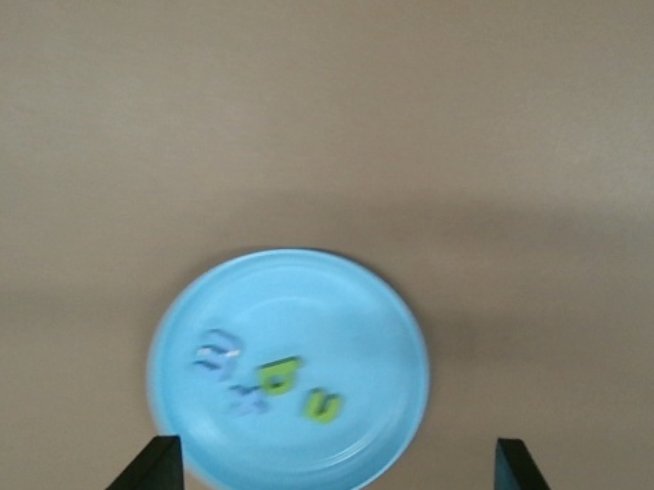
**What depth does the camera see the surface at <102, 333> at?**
~41.0 cm

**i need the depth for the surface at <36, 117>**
~38.9 cm

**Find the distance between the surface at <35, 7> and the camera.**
~37.8 cm

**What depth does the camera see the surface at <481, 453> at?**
~42.3 cm

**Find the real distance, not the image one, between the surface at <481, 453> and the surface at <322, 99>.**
~30.6 cm

